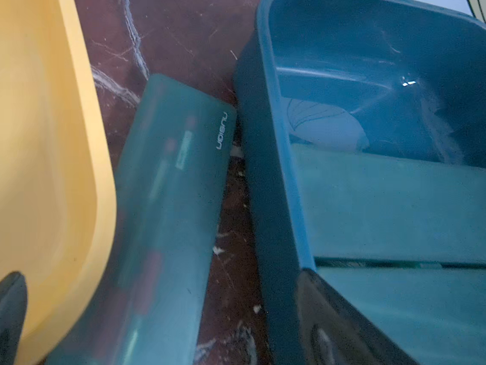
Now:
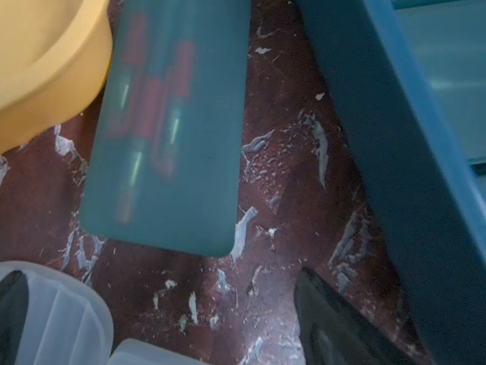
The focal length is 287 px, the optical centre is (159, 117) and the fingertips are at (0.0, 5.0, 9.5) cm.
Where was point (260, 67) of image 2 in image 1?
[213, 268]
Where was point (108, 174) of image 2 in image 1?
out of view
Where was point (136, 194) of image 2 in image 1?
out of view
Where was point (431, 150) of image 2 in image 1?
out of view
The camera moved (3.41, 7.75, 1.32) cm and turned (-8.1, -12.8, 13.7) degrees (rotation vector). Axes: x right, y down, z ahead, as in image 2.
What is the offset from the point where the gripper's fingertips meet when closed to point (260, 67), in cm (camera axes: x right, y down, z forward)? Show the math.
In image 1: (213, 268)
Lens distortion: small, but non-square pixels can throw off triangulation
Depth by eye ≈ 16.9 cm
Right of the camera ≈ 5.9 cm
Down from the camera ≈ -2.7 cm
From the fingertips = (right, down, depth) - fingertips = (5.9, -2.7, 16.9) - (0.0, 5.0, 9.5) = (5.9, -7.7, 7.4) cm
Between the fingers? no
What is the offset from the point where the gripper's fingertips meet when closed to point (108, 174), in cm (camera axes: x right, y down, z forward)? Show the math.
In image 1: out of view, so can't triangulate
Depth by eye ≈ 13.1 cm
Right of the camera ≈ -2.3 cm
Down from the camera ≈ 2.4 cm
From the fingertips = (right, down, depth) - fingertips = (-2.3, 2.4, 13.1) - (0.0, 5.0, 9.5) = (-2.3, -2.6, 3.6) cm
Between the fingers? no
